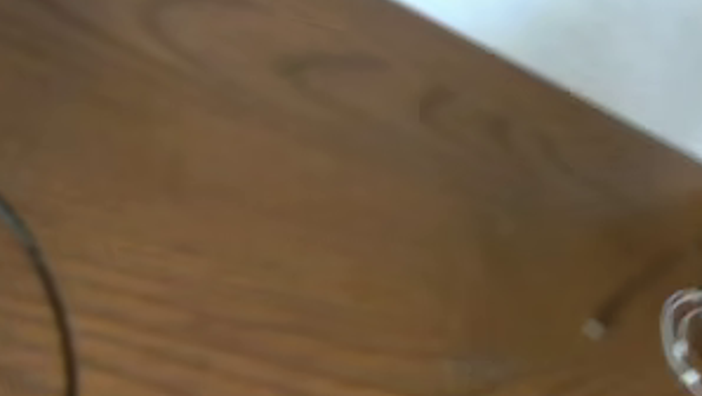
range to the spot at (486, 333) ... 62.8 cm
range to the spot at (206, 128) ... 51.8 cm
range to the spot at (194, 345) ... 47.2 cm
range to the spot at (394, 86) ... 63.9 cm
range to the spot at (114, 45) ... 49.4 cm
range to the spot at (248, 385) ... 48.6 cm
